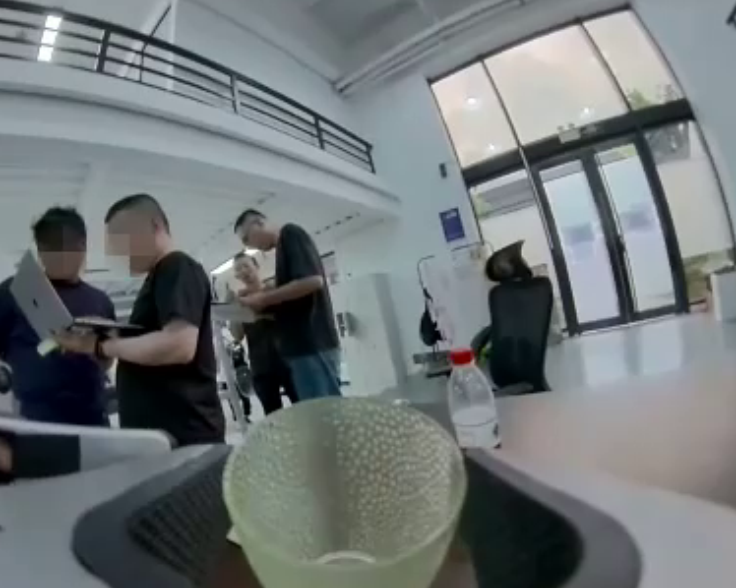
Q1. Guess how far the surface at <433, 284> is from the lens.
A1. 388.7 centimetres.

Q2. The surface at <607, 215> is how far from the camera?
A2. 328.3 centimetres.

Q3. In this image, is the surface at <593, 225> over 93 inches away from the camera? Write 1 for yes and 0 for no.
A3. 1

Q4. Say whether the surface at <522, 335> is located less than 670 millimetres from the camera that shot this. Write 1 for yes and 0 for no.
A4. 0

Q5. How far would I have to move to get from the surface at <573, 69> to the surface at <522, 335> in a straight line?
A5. 446.7 centimetres.

